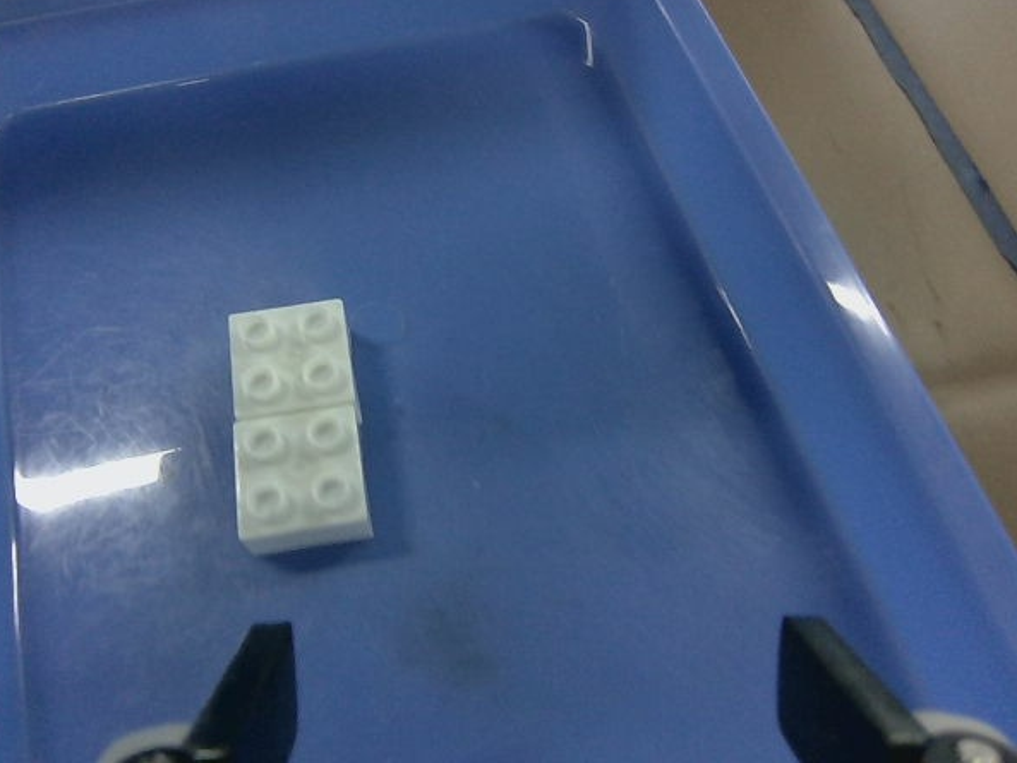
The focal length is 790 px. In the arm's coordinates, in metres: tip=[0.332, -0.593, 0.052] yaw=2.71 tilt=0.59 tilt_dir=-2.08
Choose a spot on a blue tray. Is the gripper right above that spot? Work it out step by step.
Blue tray: at (654, 436)
Spot straight below the gripper: (513, 673)
Error right in the image: about 0.044 m
Error up in the image: about 0.063 m
Image right, in the arm's axes = (cos(yaw), sin(yaw)) = (cos(2.71), sin(2.71)) = (-0.908, 0.418)
Image up, in the arm's axes = (-sin(yaw), cos(yaw)) = (-0.418, -0.908)
Move = error right * image right + error up * image up = 0.044 * (-0.908, 0.418) + 0.063 * (-0.418, -0.908) = (-0.066, -0.039) m
Target = tip + move = (0.332, -0.593) + (-0.066, -0.039) = (0.266, -0.632) m
Length of the move = sqrt((-0.066)^2 + (-0.039)^2) = 0.077 m
Lined up (within 0.02 m)? 0.077 >= 0.02, so no
